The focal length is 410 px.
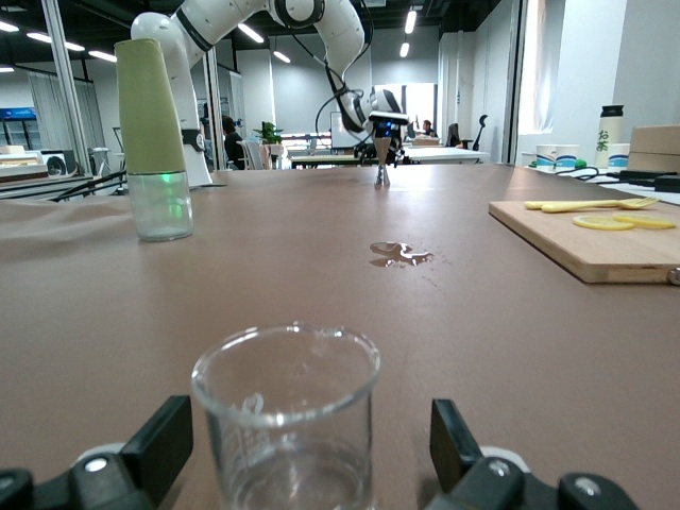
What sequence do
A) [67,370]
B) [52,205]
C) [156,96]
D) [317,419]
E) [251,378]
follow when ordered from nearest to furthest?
[317,419] < [251,378] < [67,370] < [156,96] < [52,205]

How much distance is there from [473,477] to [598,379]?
0.447 ft

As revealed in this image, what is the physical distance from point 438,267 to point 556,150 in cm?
121.0

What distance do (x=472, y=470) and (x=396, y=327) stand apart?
0.16 meters

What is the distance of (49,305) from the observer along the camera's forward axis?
31.6 centimetres

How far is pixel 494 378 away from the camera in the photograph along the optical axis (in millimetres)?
204

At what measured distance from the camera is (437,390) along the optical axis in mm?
196

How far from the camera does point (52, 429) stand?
0.18 m

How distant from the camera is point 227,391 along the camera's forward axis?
0.19 m

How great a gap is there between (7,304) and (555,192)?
876 millimetres

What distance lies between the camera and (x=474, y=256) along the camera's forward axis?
41.1 centimetres

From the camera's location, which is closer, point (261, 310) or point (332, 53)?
point (261, 310)

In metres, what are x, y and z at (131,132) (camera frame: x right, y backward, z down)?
(-0.244, -0.471, -0.144)

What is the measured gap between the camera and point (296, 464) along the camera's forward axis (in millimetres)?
149

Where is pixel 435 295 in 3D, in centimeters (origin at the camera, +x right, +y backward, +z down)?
(7.0, -31.3, 3.0)

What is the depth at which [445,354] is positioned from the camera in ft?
0.75

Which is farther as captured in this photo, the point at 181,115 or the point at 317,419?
the point at 181,115
